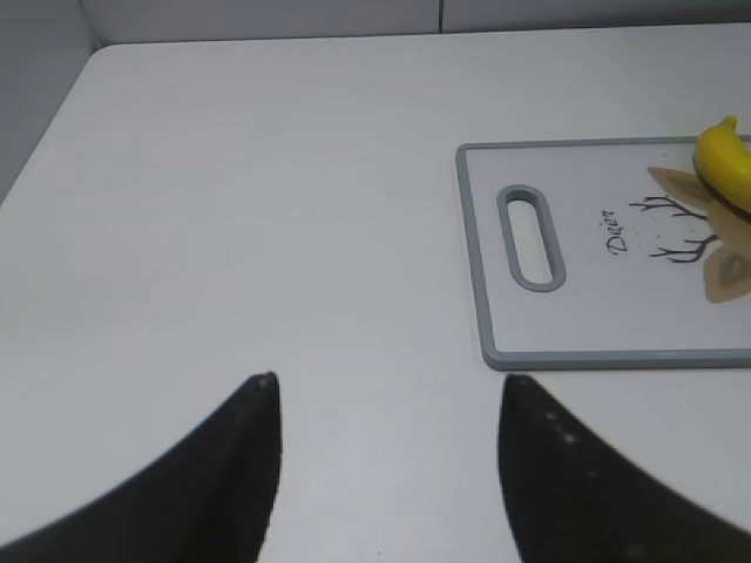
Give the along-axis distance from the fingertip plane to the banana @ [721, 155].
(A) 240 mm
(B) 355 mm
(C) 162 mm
(B) 355 mm
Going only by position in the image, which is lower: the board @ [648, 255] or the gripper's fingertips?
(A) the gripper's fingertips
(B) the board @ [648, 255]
(A) the gripper's fingertips
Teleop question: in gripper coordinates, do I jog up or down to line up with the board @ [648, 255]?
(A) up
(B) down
(B) down
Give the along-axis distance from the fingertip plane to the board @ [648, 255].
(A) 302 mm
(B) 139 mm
(A) 302 mm
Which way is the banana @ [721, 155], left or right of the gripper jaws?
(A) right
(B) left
(A) right
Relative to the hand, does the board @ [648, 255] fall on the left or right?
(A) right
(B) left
(A) right
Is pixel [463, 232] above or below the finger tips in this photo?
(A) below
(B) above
(B) above
